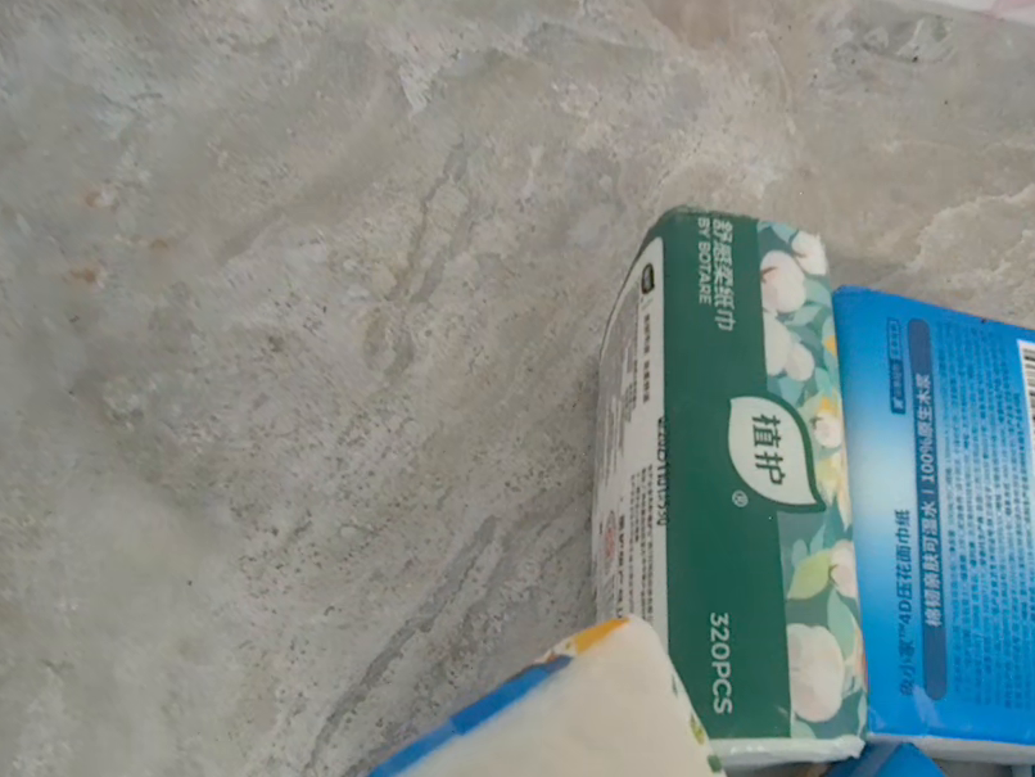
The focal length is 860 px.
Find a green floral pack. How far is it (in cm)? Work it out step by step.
Location: (745, 480)
Endpoints: (693, 210), (742, 766)
Size in the image = √((742 - 693)² + (766 - 210)²) = 558 px
Actual size ≈ 13.9 cm
Distance = focal length · actual size / size in the image = 860 · 13.9 / 558 = 21.4 cm
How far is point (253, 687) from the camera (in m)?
0.263
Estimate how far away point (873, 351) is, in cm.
26.7
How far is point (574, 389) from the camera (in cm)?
31.8
